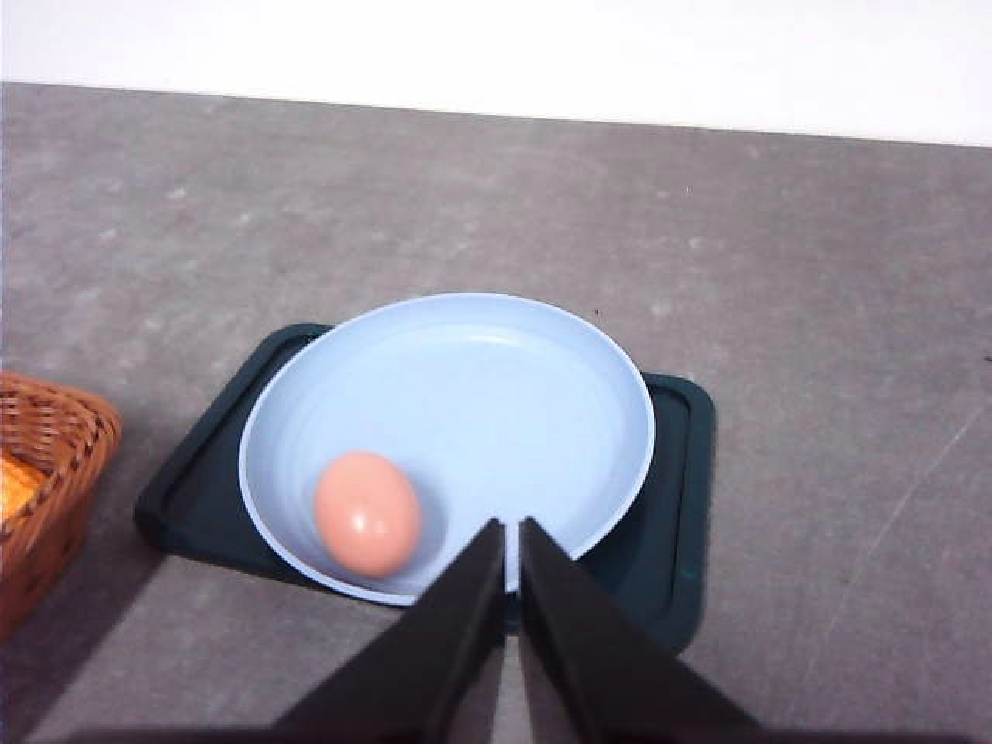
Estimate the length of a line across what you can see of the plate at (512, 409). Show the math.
True size ≈ 19.5 cm
Opposite edges: (244, 497), (646, 386)
Size in the image = √((646 − 244)² + (497 − 386)²) = 417 px
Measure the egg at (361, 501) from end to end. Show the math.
True size ≈ 5.4 cm
Opposite edges: (339, 458), (396, 570)
Size in the image = √((396 − 339)² + (570 − 458)²) = 126 px
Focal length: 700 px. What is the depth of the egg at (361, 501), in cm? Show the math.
Distance = focal length × true size ÷ size in the image = 700 × 5.4 ÷ 126 = 30.0 cm
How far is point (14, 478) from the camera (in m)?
0.315
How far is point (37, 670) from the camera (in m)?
0.288
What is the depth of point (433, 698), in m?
0.069
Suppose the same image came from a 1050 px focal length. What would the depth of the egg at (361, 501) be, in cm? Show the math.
Distance = focal length × true size ÷ size in the image = 1050 × 5.4 ÷ 126 = 45.0 cm
